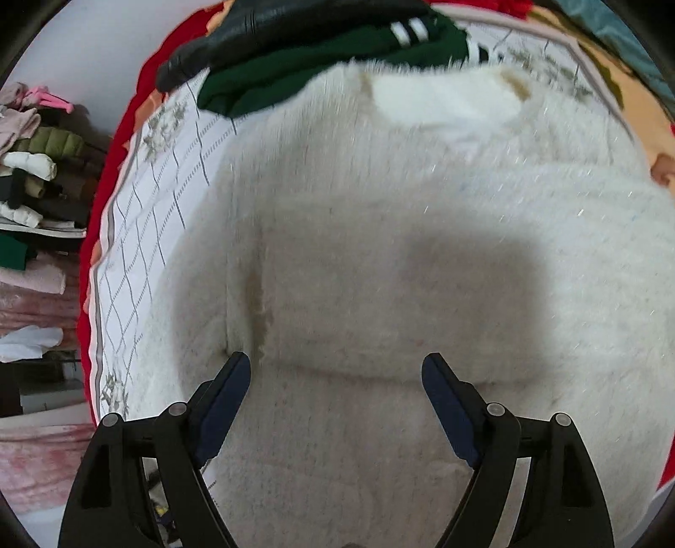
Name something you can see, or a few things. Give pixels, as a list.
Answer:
- white fuzzy sweater (400, 219)
- white quilted coverlet (139, 236)

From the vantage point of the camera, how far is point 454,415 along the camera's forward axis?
76mm
